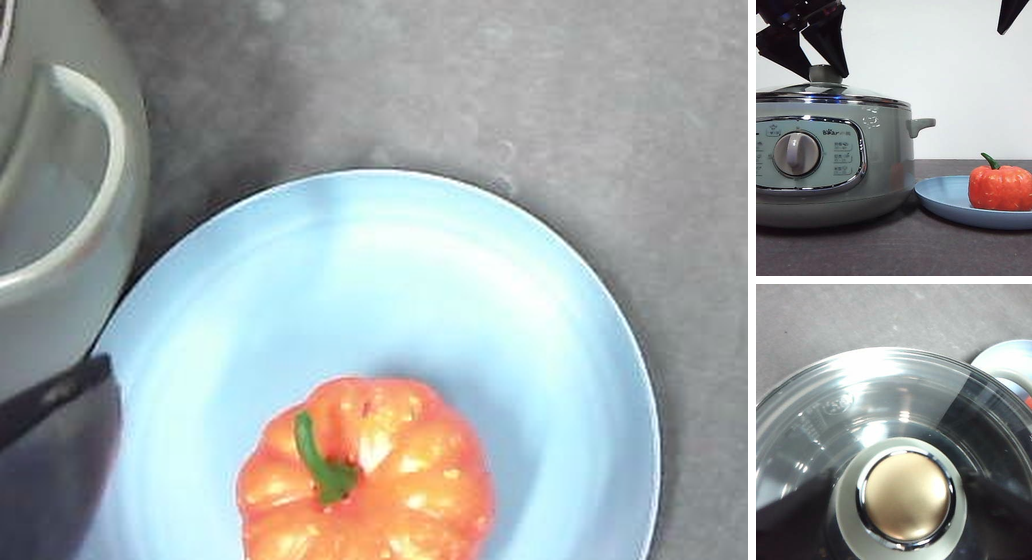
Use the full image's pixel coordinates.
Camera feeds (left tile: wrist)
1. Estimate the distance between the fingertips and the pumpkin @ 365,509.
16.7 cm
